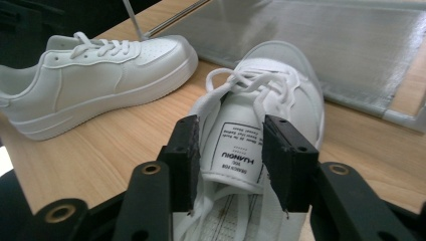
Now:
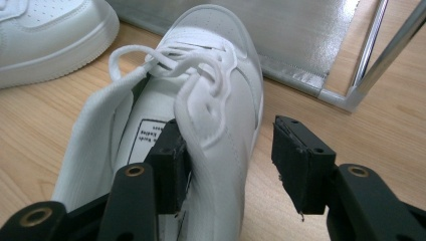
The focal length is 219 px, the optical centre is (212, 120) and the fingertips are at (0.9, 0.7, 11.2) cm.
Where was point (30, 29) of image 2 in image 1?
[140, 66]
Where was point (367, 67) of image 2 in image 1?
out of view
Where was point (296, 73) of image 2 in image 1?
[358, 96]
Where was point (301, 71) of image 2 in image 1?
[364, 94]
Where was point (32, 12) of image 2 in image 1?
[142, 55]
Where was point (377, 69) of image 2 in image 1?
out of view
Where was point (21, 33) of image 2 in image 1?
[134, 69]
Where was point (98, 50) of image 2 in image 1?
[182, 81]
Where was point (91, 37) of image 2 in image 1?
[178, 71]
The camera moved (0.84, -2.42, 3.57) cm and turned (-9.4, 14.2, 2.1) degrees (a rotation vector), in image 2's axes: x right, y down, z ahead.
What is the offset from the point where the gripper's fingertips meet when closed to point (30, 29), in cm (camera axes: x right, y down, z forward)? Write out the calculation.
Same point in image 1: (140, 66)
Lens distortion: small
With the camera's turn undone = (140, 66) rotated by (9.4, -14.2, -2.1) degrees = (63, 20)
Parallax in x = 63 - 30 = 33 px
Pixels from centre = 63 - 212 = -149 px
Depth = (focal length · move right - pixels from centre · move ahead) / parallax = (219 · 0.84 - (-149) · 3.57) / 33 = (183.96 - (-531.93)) / 33 = 715.89 / 33 = 21.7 cm
Right of the camera ≈ -18.2 cm
Down from the camera ≈ -9.1 cm
From the fingertips = (right, down, depth) - fingertips = (-18.2, -9.1, 21.7) - (0.9, 0.7, 11.2) = (-19.1, -9.8, 10.5) cm
Is that point where the fingertips would close? no
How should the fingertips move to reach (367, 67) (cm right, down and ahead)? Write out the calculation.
Same point in image 1: out of view, so can't triangulate
Depth by eye ≈ 23.9 cm
Right of the camera ≈ 17.1 cm
Down from the camera ≈ -5.8 cm
From the fingertips = (right, down, depth) - fingertips = (17.1, -5.8, 23.9) - (0.9, 0.7, 11.2) = (16.2, -6.5, 12.7) cm
Is that point where the fingertips would close? no
